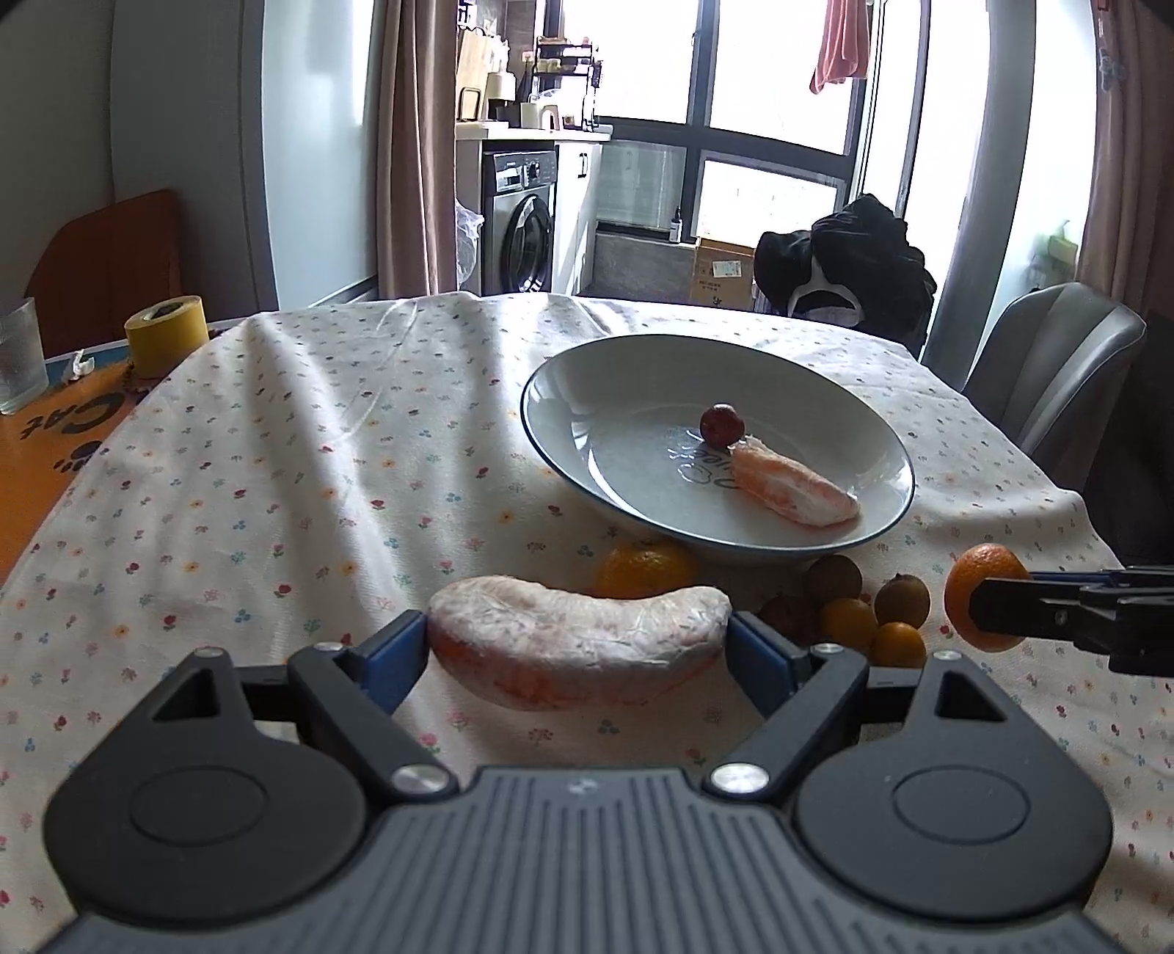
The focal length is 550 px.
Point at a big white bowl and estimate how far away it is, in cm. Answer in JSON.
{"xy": [613, 409], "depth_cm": 31.1}
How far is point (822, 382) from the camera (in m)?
0.317
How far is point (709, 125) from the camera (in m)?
2.212
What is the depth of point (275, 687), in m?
0.083
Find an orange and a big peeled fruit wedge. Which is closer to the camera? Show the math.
Orange: pixel (650, 568), depth ≈ 18.4 cm
Big peeled fruit wedge: pixel (519, 643), depth ≈ 12.3 cm
Compare the depths: 12.3 < 18.4
Answer: big peeled fruit wedge
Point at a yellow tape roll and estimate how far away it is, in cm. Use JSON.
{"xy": [165, 332], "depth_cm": 34.7}
